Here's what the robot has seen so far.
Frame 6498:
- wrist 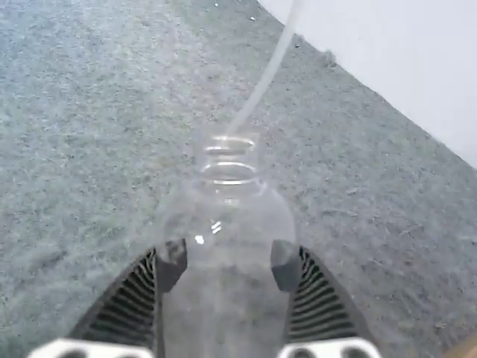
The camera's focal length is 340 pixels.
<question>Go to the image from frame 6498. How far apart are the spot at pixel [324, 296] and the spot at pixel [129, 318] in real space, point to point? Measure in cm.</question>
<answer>5.2 centimeters</answer>
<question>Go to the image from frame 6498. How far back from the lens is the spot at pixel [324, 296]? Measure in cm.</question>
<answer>9.6 centimeters</answer>
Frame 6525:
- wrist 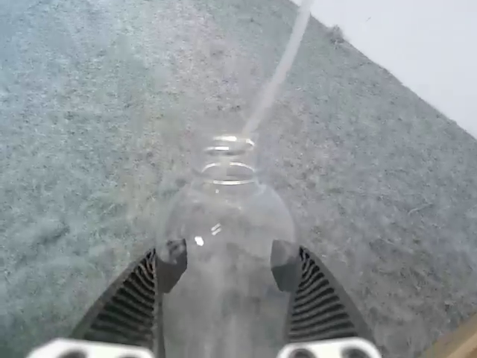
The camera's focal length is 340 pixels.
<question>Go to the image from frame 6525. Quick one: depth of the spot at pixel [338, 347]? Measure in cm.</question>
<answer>7.8 centimeters</answer>
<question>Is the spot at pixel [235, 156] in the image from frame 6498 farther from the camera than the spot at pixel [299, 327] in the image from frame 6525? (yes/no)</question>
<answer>Yes</answer>
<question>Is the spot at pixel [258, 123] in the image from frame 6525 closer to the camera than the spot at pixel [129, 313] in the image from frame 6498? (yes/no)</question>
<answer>No</answer>
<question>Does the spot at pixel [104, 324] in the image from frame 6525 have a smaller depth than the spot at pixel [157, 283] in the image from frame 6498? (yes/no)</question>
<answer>Yes</answer>
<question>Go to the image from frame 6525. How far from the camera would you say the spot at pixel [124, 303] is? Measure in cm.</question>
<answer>8.9 centimeters</answer>
